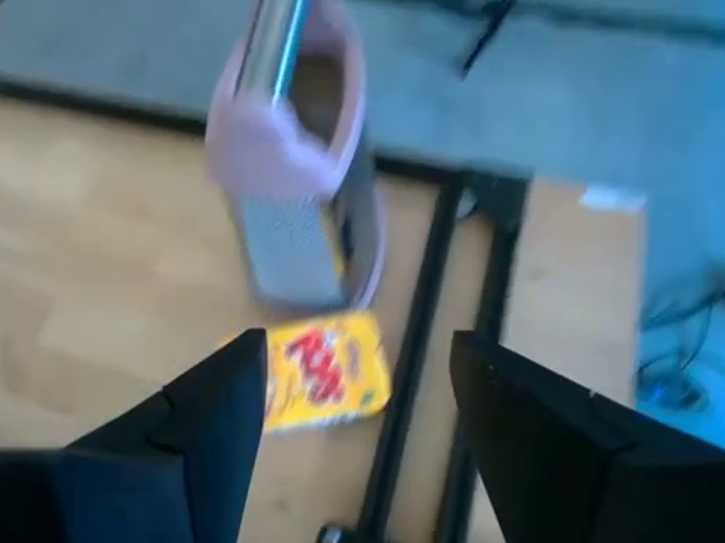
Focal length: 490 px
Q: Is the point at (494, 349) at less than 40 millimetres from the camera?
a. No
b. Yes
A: a.
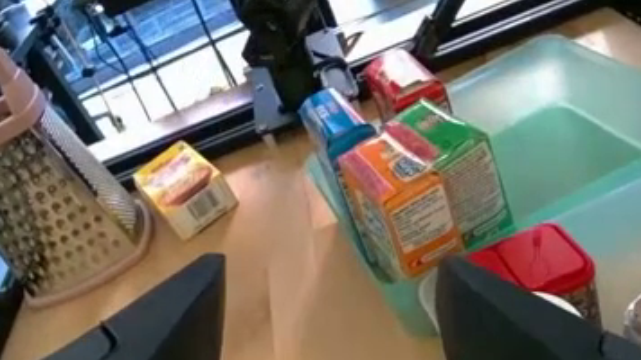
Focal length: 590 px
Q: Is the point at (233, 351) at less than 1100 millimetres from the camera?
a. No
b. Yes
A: b.
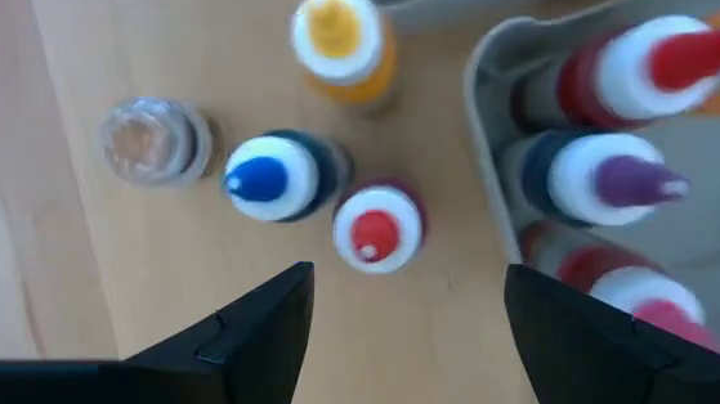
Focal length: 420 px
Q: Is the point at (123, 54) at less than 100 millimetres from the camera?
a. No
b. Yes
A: a.
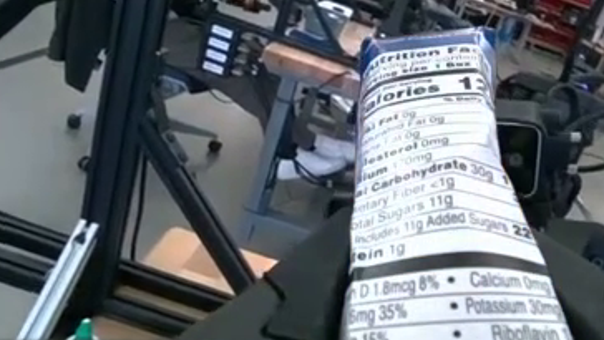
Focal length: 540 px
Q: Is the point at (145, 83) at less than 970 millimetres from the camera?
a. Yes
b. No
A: a.
